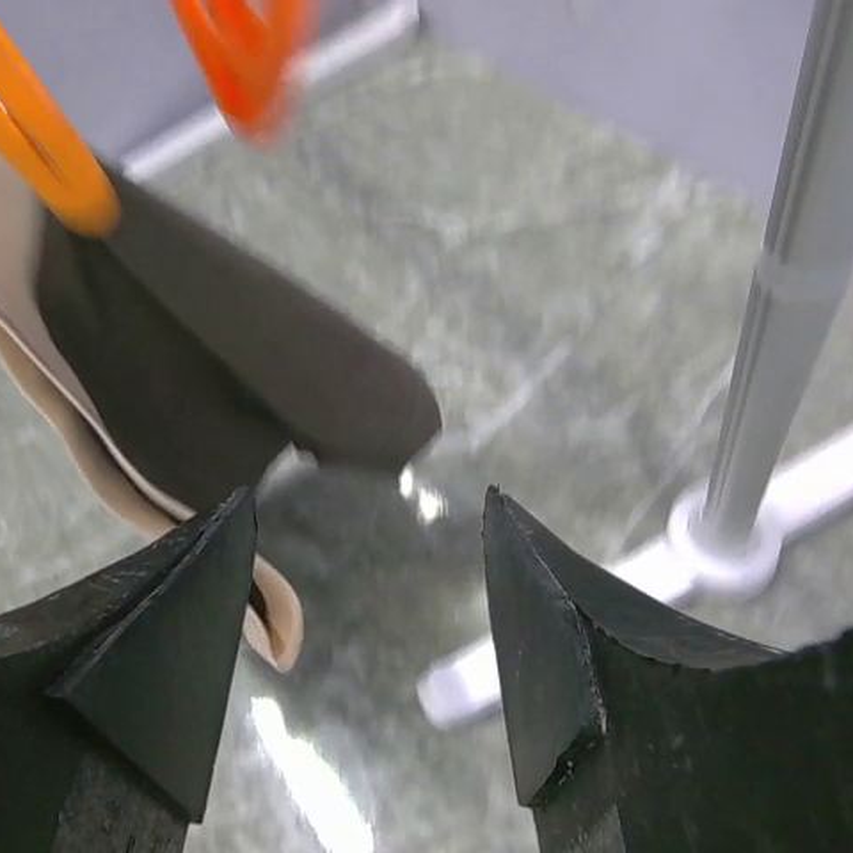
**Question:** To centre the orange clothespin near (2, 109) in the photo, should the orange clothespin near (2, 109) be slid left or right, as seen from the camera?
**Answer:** right

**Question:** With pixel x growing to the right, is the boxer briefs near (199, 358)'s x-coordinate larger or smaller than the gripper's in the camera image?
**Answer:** smaller

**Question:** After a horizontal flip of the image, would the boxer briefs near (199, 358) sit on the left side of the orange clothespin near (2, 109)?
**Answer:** yes

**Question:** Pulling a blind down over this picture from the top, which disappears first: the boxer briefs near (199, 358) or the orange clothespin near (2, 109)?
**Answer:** the orange clothespin

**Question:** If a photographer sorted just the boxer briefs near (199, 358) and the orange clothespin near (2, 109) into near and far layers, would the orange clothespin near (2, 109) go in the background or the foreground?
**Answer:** the foreground

